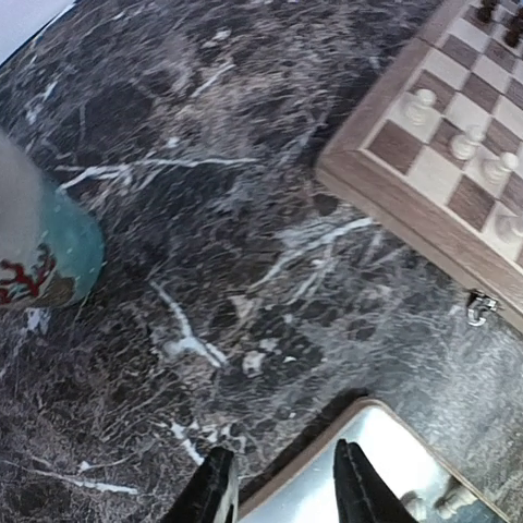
I need to point straight at the board at pixel [393, 166]. How much left/right, how much up/down? A rough figure will do.
=> Jog 7 centimetres to the right and 5 centimetres up.
In end-effector terms, how much left/right and up/down until the tool tip points at the cream-white pawn at pixel [464, 144]? A rough figure will do.
=> Shift it 12 centimetres to the right and 7 centimetres up.
Is the small metal clasp right of the gripper or left of it?
=> Right.
